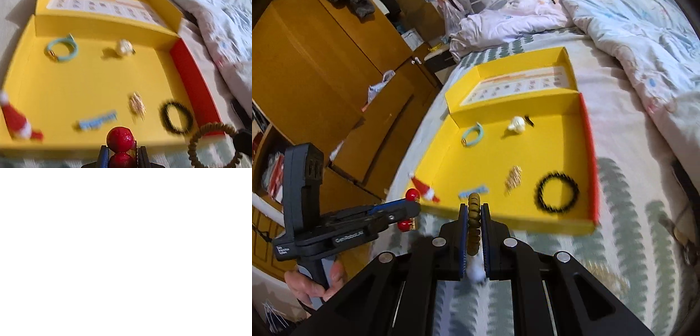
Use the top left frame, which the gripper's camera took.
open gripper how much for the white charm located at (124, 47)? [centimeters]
Roughly 3.3 centimeters
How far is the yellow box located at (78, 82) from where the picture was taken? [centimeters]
Roughly 27.7 centimeters
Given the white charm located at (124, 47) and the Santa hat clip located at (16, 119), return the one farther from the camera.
The white charm
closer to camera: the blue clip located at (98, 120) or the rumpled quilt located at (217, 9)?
The blue clip
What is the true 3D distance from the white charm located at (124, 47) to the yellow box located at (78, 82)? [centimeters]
Roughly 11.0 centimeters
